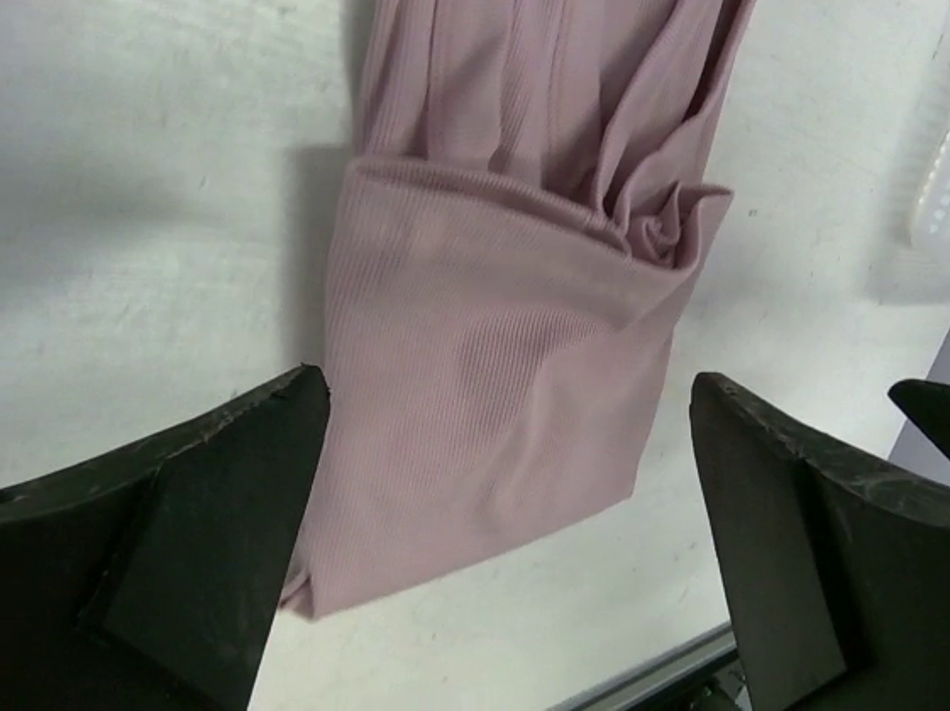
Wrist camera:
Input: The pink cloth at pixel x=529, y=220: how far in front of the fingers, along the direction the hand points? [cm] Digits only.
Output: 7.8
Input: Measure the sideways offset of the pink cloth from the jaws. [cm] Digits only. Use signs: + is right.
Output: +0.5
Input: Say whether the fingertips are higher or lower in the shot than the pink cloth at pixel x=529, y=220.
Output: lower
